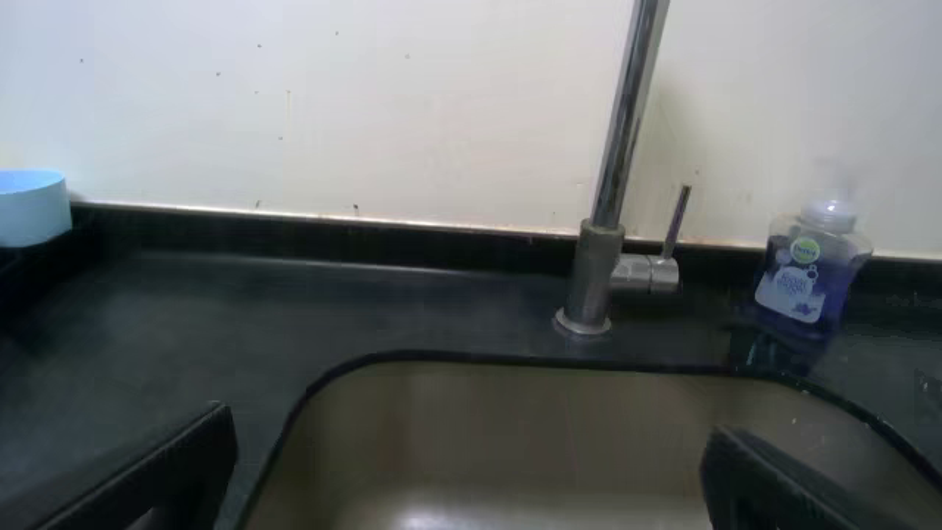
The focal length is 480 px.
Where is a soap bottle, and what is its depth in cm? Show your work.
Location: (819, 252)
Opposite edges: (794, 335), (832, 199)
Apparent span = sqrt((832 - 794)^2 + (335 - 199)^2) = 141 px
Real span ≈ 12.6 cm
Depth = focal length * real span / apparent span = 480 * 12.6 / 141 = 42.9 cm
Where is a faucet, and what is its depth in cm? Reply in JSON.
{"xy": [607, 270], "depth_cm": 39.7}
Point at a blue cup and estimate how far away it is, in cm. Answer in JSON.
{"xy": [34, 196], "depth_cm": 40.2}
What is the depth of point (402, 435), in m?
0.39
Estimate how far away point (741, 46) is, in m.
0.42
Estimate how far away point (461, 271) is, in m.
0.50
